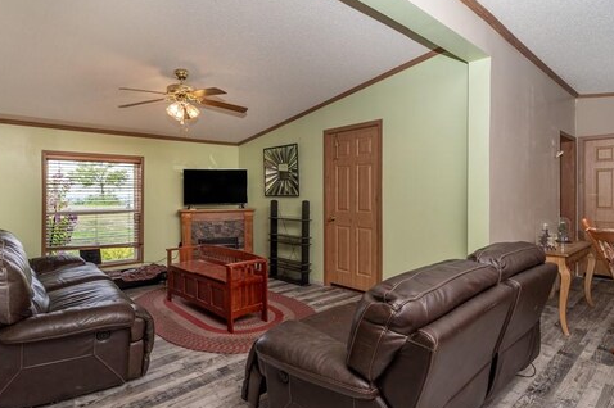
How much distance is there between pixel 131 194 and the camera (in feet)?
17.0

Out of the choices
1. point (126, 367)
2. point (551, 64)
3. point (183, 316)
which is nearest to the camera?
point (126, 367)

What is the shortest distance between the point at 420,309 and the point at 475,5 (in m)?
2.63

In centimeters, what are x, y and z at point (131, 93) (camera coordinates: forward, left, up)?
(397, 197, 124)

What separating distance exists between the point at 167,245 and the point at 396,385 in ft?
16.0

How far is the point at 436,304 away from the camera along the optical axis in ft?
4.49

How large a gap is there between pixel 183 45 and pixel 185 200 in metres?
2.90

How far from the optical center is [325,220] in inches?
199

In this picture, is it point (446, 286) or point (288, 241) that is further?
point (288, 241)

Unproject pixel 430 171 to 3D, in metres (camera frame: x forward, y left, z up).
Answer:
(4.06, -1.28, 0.34)

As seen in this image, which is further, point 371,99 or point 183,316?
point 371,99

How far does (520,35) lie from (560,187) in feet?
9.06

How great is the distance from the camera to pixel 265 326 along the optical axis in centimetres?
343

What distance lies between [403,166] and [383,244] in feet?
3.05

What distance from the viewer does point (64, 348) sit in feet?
6.56

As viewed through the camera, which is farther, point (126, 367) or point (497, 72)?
point (497, 72)

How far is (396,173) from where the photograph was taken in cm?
434

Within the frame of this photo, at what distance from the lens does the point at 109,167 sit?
4990mm

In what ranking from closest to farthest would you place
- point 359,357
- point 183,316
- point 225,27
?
point 359,357, point 225,27, point 183,316

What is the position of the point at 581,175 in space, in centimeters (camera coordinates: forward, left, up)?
(554, -374, 38)

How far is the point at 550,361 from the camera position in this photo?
2.90 metres

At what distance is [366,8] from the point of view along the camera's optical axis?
2.96 m

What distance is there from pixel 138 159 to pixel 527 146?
15.8 feet
